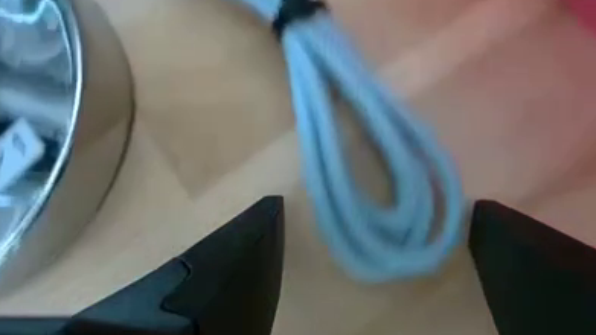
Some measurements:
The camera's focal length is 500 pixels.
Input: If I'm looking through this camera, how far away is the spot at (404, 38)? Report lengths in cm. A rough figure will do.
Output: Approximately 12 centimeters.
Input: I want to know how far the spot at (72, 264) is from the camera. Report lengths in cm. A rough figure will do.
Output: Approximately 12 centimeters.
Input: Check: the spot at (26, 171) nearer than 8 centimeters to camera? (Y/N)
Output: N.
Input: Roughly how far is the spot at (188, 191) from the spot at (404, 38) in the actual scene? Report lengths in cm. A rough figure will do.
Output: Approximately 6 centimeters.
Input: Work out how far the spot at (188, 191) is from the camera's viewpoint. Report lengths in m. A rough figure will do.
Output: Approximately 0.12 meters.
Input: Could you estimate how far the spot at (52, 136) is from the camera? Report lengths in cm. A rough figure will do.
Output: Approximately 11 centimeters.
